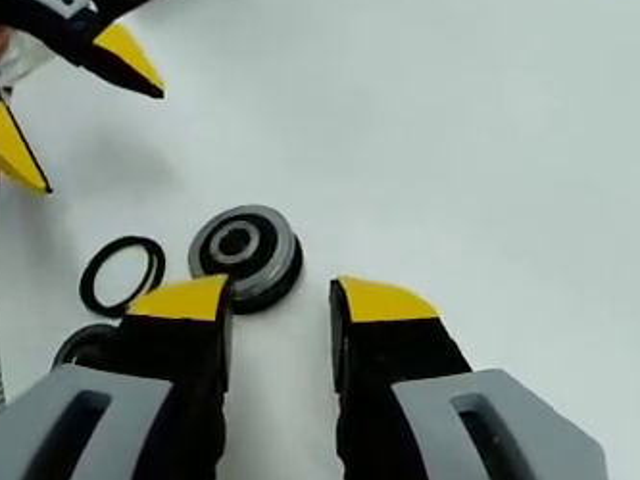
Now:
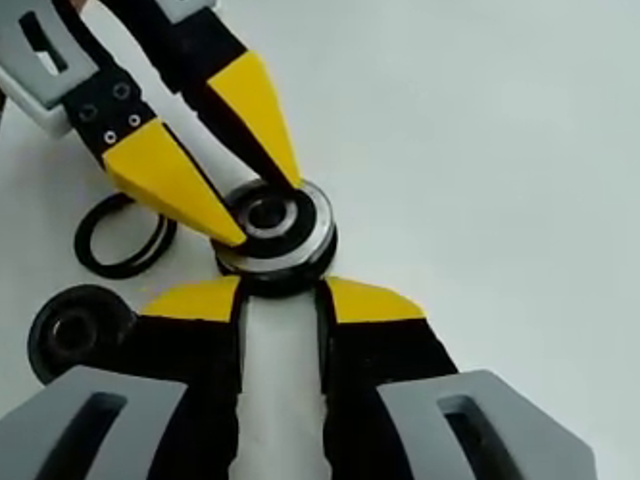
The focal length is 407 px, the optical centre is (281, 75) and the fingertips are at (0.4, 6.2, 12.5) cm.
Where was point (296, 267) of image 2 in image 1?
[264, 286]
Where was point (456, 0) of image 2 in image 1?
[401, 4]
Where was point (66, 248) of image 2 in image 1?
[73, 297]
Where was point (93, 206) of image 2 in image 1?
[92, 257]
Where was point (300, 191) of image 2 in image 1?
[263, 216]
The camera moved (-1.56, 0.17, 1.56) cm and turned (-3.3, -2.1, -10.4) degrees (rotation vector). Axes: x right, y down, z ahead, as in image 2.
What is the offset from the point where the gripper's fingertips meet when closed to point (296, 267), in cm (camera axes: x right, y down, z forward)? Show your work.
Same point in image 1: (264, 286)
Lens distortion: too large to triangulate
Depth by eye ≈ 11.4 cm
Right of the camera ≈ 0.5 cm
Down from the camera ≈ 5.9 cm
Offset = (right, down, depth) − fingertips = (0.5, 5.9, 11.4) − (0.4, 6.2, 12.5) = (0.1, -0.3, -1.1) cm
If I closed now, would that point be between the fingertips? yes
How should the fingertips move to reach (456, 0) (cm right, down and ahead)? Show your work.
Same point in image 1: (401, 4)
Lens distortion: too large to triangulate
Depth by eye ≈ 28.2 cm
Right of the camera ≈ 13.1 cm
Down from the camera ≈ -5.6 cm
Offset = (right, down, depth) − fingertips = (13.1, -5.6, 28.2) − (0.4, 6.2, 12.5) = (12.7, -11.8, 15.7) cm
If I closed now, would that point be between the fingertips? no
